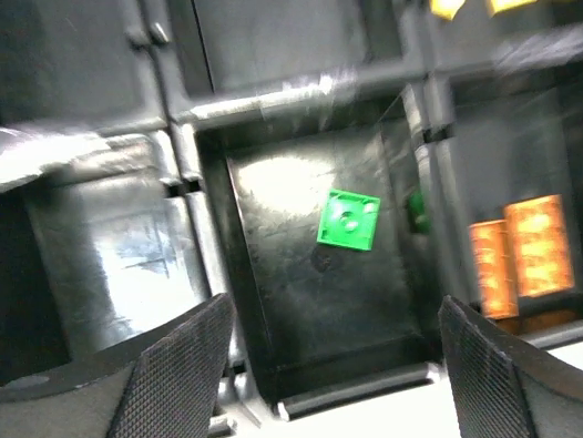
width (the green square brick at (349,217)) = 0.03 m
